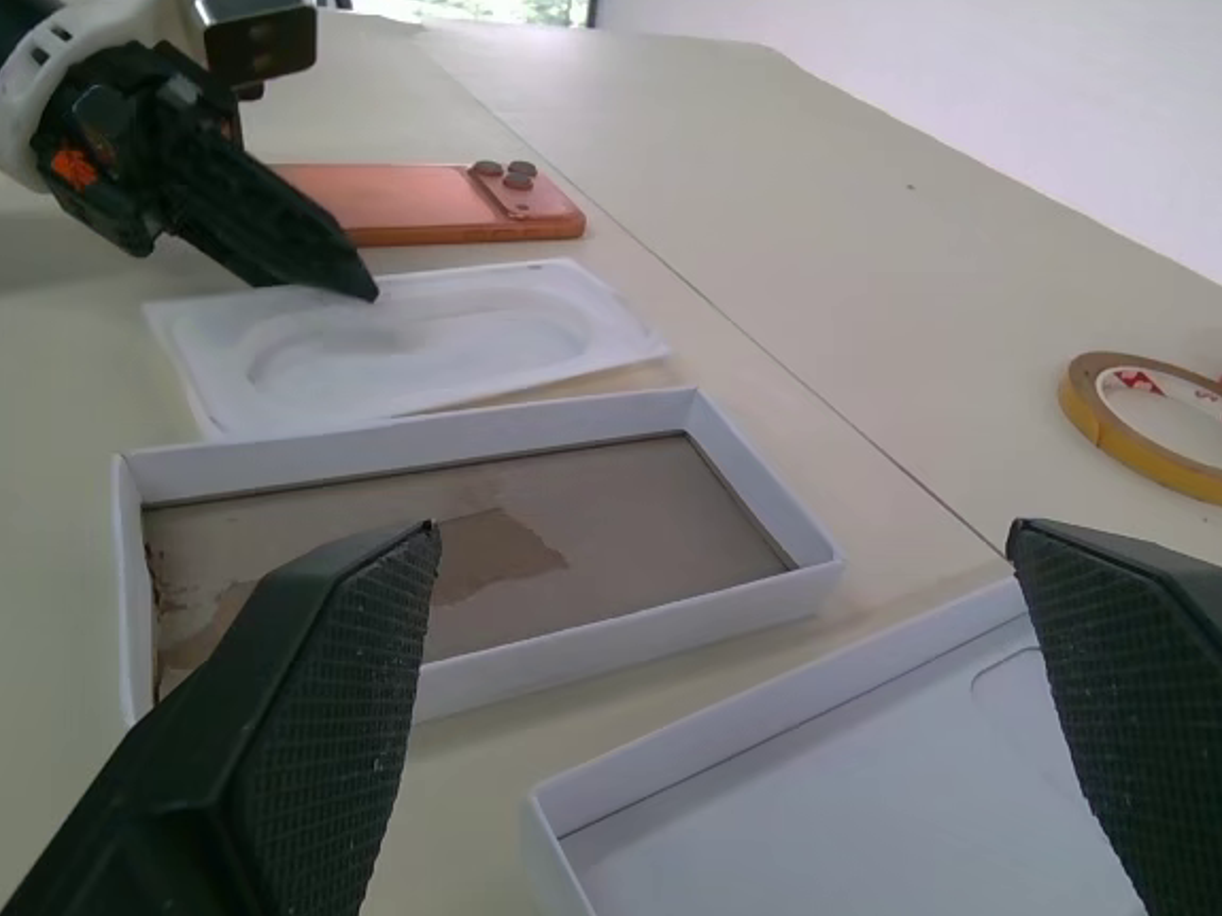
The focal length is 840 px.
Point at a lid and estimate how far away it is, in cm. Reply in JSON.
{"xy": [273, 362], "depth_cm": 29.2}
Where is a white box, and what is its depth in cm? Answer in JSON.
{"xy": [868, 825], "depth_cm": 19.4}
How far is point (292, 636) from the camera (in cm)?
6.8
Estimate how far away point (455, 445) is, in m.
0.27
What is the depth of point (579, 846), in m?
0.18
